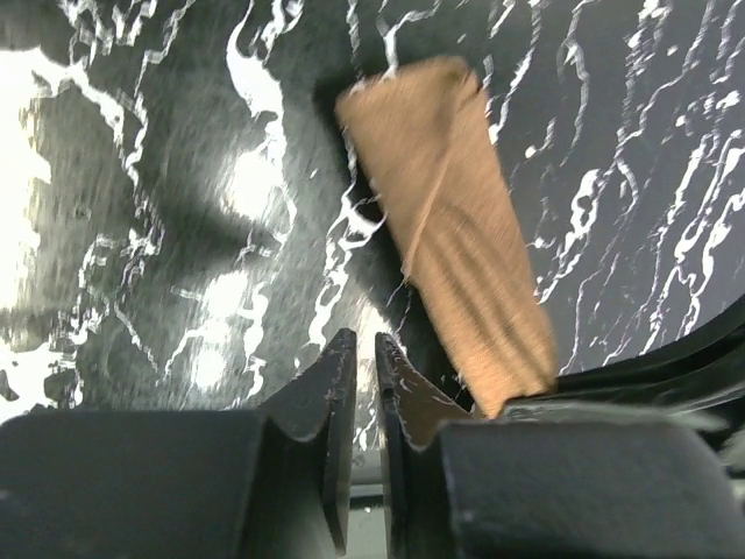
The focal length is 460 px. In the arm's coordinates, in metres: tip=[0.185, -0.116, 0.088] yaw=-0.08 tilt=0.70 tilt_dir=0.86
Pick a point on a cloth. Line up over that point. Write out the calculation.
Cloth: pixel (414, 122)
Where the gripper would land: (293, 273)
Error right in the image ≈ 0.049 m
Error up in the image ≈ 0.070 m
Image right, in the arm's axes = (cos(yaw), sin(yaw)) = (cos(-0.08), sin(-0.08)) = (0.997, -0.080)
Image up, in the arm's axes = (-sin(yaw), cos(yaw)) = (0.080, 0.997)
Move = error right · image right + error up · image up = 0.049 · (0.997, -0.080) + 0.070 · (0.080, 0.997) = (0.054, 0.066) m
Goal = tip + move = (0.185, -0.116) + (0.054, 0.066) = (0.239, -0.050) m
Length of the move = √(0.054² + 0.066²) = 0.085 m
Already lined up (within 0.02 m)? 0.085 ≥ 0.02, so no
